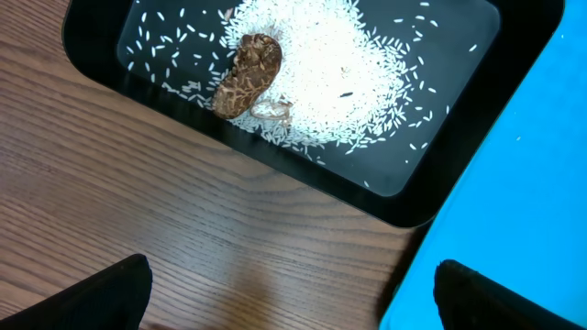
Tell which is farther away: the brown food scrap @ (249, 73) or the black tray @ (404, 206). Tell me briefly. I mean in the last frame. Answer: The black tray is further.
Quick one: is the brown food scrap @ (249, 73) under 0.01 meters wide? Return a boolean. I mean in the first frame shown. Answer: False
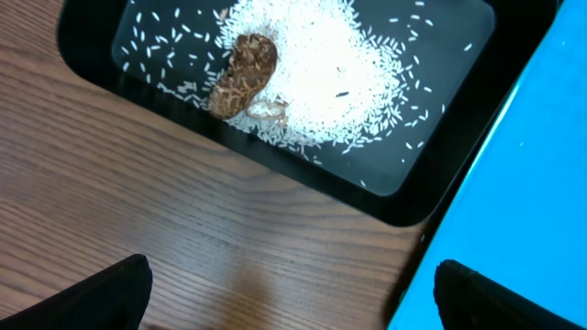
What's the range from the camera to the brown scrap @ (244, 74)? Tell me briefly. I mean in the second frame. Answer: It's about 0.198 meters away.
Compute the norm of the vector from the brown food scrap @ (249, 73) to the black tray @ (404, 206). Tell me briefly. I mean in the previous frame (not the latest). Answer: Looks like 0.158 meters.
